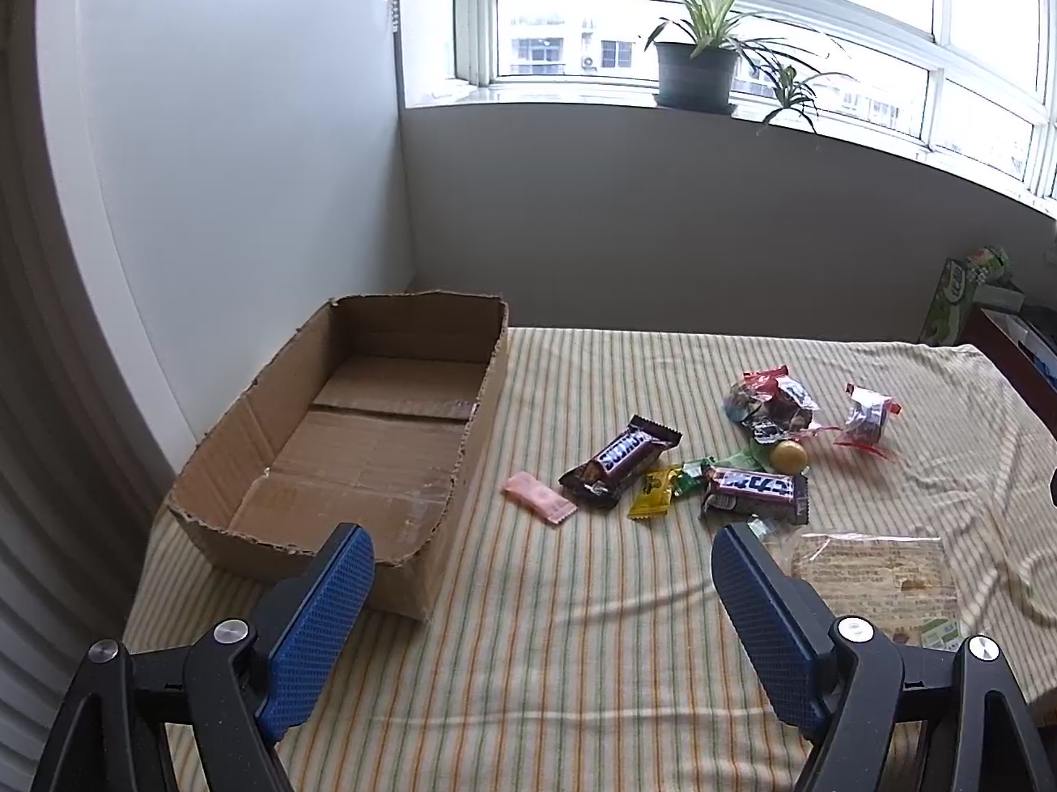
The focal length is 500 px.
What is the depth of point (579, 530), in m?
0.29
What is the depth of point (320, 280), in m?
0.53
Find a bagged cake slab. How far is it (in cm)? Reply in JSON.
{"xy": [872, 573], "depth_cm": 21.2}
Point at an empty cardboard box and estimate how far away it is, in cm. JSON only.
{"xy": [358, 454], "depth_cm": 34.0}
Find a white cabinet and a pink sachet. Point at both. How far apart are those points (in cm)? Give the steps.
White cabinet: at (229, 179), depth ~ 33.6 cm
Pink sachet: at (541, 496), depth ~ 31.2 cm
Gap across the image ~ 36.5 cm
Depth gap = 33.6 - 31.2 = 2.4 cm
Distance = sqrt(gap across the image**2 + depth gap**2) = sqrt(36.5**2 + 2.4**2) = 36.6 cm
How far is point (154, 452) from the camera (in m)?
0.27
